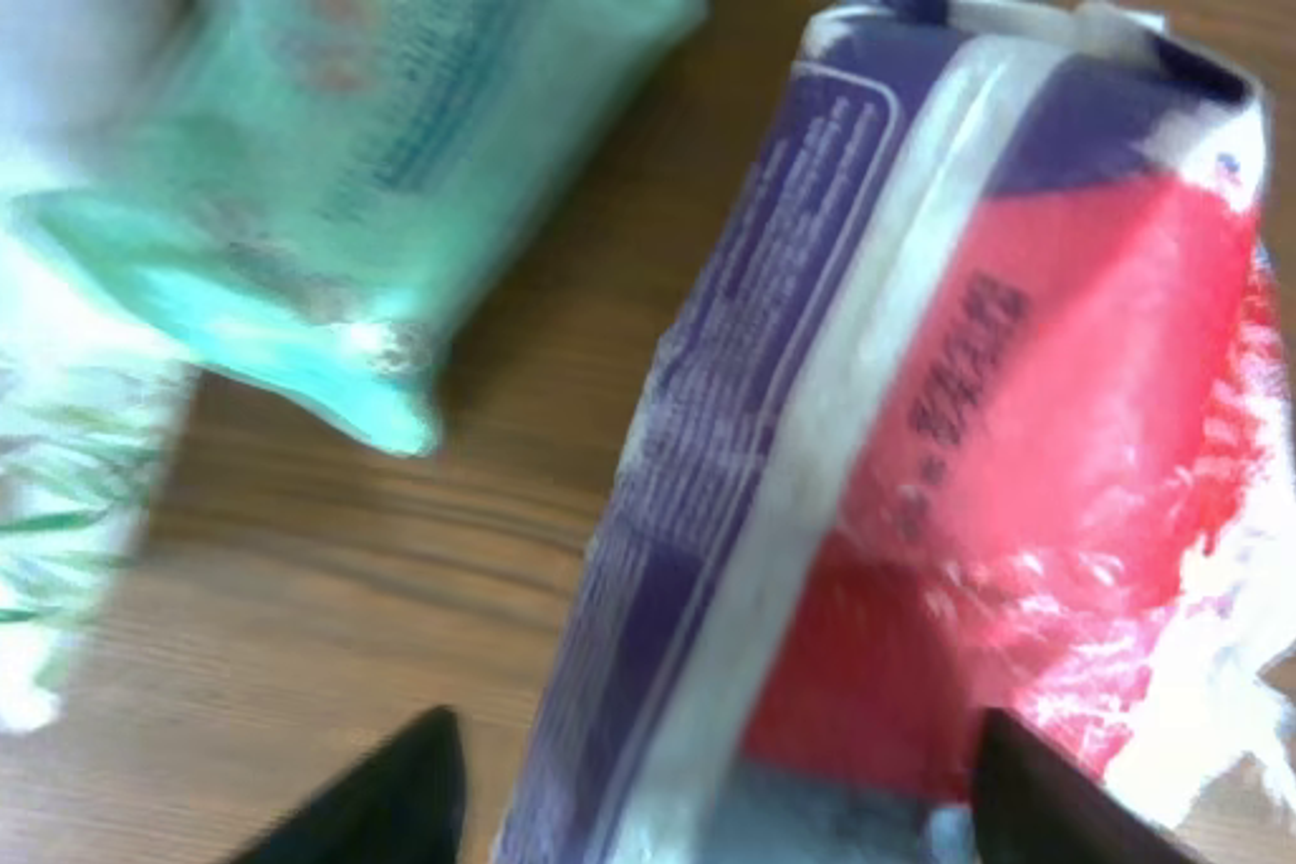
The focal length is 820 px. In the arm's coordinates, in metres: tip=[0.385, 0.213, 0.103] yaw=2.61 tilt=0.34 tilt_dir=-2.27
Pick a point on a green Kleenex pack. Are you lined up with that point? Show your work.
Green Kleenex pack: pixel (365, 137)
Where the gripper would land: (706, 753)
Error right in the picture ≈ -0.061 m
Error up in the picture ≈ 0.088 m
Picture right, in the arm's axes = (cos(yaw), sin(yaw)) = (cos(2.61), sin(2.61)) = (-0.862, 0.507)
Picture up, in the arm's axes = (-sin(yaw), cos(yaw)) = (-0.507, -0.862)
Move = error right · picture right + error up · picture up = -0.061 · (-0.862, 0.507) + 0.088 · (-0.507, -0.862) = (0.008, -0.107) m
Goal = tip + move = (0.385, 0.213) + (0.008, -0.107) = (0.393, 0.106) m
Length of the move = √(0.008² + (-0.107)²) = 0.107 m
Lined up (within 0.02 m)? 0.107 ≥ 0.02, so no
